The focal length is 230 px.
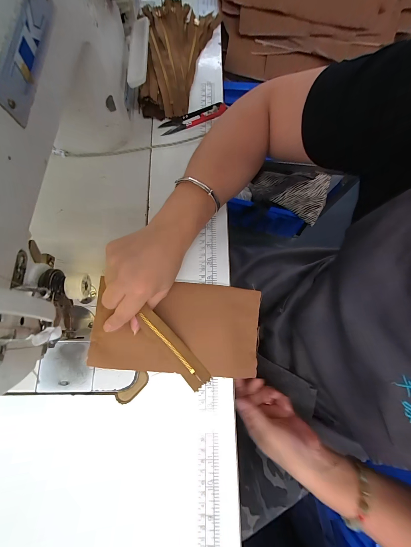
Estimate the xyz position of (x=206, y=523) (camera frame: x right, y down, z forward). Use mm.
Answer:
(0, 262, 239)

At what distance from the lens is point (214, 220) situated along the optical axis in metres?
0.327

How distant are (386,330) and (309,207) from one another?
1.985 ft

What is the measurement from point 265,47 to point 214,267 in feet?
1.545

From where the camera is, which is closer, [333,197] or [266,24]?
[266,24]

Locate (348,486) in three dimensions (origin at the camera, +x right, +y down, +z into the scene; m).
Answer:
(0.167, 0.251, 0.275)

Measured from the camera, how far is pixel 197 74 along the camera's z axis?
1.253ft

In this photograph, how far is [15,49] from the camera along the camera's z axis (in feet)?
0.459

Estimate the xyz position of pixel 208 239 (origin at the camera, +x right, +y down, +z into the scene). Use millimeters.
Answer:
(4, -47, 324)

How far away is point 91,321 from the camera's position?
0.941 feet

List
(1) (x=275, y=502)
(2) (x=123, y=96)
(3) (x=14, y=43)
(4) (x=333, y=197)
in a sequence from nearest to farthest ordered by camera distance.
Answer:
(3) (x=14, y=43)
(2) (x=123, y=96)
(1) (x=275, y=502)
(4) (x=333, y=197)

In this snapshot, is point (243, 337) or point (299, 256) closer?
point (243, 337)

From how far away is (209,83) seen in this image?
0.387 m

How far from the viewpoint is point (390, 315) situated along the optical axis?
23.1cm

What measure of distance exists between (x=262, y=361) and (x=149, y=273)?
0.956 feet

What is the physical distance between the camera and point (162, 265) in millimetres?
247

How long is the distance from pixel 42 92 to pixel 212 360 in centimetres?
28.6

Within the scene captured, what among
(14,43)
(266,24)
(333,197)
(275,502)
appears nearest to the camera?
(14,43)

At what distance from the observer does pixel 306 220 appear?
77.3 centimetres

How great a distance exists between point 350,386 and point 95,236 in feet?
1.194

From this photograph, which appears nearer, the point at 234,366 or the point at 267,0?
the point at 234,366

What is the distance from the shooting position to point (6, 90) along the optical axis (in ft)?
0.442

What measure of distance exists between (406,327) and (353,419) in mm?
120
